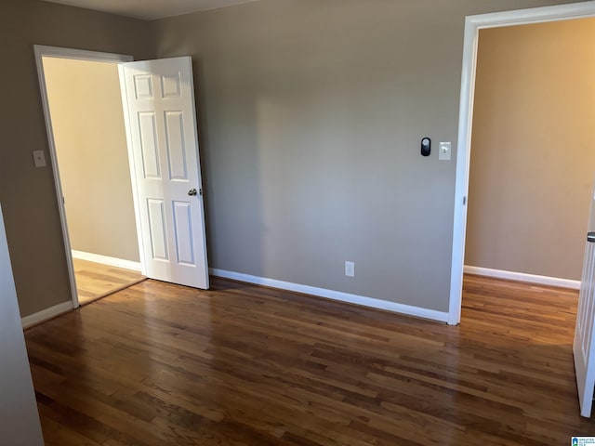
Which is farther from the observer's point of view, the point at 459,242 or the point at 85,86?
the point at 85,86

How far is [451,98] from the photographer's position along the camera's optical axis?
111 inches

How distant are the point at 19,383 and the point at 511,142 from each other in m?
3.88

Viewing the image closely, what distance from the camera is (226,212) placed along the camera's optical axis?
3.99 meters

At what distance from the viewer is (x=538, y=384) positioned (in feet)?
7.90

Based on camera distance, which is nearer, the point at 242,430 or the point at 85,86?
the point at 242,430

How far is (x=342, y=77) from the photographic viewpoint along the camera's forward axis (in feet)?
10.3

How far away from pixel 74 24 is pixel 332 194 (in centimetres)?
243

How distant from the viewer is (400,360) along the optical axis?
2.69 meters

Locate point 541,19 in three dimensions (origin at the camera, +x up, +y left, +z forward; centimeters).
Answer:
(120, -144, 252)

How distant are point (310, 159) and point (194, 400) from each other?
1.96m

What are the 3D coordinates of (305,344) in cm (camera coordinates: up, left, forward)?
(-83, -5, 291)

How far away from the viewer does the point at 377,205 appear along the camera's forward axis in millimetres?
3223

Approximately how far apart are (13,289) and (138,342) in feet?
5.21

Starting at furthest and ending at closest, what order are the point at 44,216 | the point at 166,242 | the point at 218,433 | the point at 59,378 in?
the point at 166,242 → the point at 44,216 → the point at 59,378 → the point at 218,433

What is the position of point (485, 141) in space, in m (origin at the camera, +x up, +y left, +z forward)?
(0.74, -1.72, 3.89)

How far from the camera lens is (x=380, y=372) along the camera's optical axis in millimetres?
2562

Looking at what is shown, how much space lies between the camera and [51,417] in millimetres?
2229

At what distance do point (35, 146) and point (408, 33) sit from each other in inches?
111

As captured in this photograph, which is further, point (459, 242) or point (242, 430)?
point (459, 242)

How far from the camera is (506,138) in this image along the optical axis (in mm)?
3791

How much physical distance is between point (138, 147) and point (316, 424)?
2.94m

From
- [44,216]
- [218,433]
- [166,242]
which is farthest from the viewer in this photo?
[166,242]
